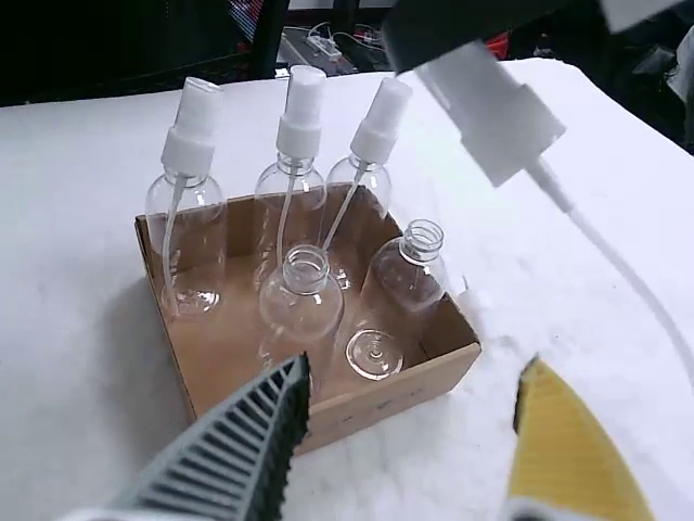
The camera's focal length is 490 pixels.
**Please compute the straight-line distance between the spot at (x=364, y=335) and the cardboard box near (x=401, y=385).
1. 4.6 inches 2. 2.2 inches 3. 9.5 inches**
2.

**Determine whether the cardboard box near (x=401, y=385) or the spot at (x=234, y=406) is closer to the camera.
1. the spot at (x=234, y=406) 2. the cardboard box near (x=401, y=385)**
1.

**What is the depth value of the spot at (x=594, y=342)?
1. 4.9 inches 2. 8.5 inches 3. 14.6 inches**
3.

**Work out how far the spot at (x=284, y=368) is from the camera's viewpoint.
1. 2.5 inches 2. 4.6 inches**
2.

